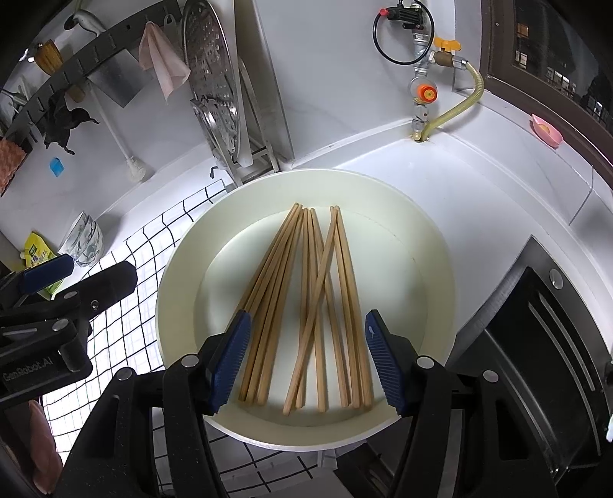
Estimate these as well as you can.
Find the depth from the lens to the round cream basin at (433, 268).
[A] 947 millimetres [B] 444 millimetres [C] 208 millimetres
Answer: [C]
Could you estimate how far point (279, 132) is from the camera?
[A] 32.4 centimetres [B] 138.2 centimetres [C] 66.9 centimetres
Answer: [A]
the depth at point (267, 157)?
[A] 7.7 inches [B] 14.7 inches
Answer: [B]
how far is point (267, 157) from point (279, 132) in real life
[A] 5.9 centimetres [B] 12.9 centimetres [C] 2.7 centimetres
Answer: [A]
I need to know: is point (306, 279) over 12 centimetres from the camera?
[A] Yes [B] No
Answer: [A]
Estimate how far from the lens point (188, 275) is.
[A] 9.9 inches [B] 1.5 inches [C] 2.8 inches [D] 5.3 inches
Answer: [A]
